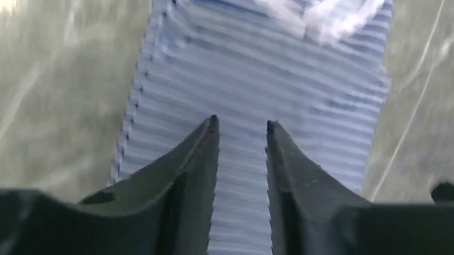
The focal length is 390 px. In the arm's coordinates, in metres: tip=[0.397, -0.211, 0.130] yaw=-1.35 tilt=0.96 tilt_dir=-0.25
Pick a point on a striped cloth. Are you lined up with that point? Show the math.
Striped cloth: at (233, 55)
Going straight down, the gripper lands at: (151, 100)
Gap right in the picture ≈ 0.057 m
Gap up in the picture ≈ 0.029 m
Picture right, in the arm's axes = (cos(yaw), sin(yaw)) = (cos(-1.35), sin(-1.35)) = (0.219, -0.976)
Picture up, in the arm's axes = (-sin(yaw), cos(yaw)) = (0.976, 0.219)
Move = gap right × picture right + gap up × picture up = 0.057 × (0.219, -0.976) + 0.029 × (0.976, 0.219) = (0.041, -0.049) m
New position = tip + move = (0.397, -0.211) + (0.041, -0.049) = (0.438, -0.260) m
Length of the move = √(0.041² + (-0.049)²) = 0.064 m
Lined up (within 0.02 m)? 0.064 ≥ 0.02, so no
